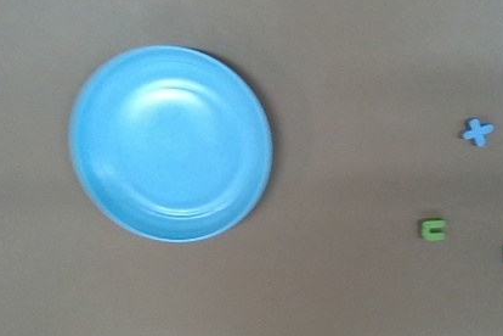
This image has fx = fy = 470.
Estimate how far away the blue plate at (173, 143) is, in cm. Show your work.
Real size ≈ 20.3 cm
Edge pixels: (69, 143), (272, 143)
Size in pixels = 272 - 69 = 203 px
Depth = focal length * real size / size in pixels = 470 * 20.3 / 203 = 47.0 cm
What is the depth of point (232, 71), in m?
0.448
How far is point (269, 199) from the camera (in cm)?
51.2
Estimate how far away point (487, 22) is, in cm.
45.6
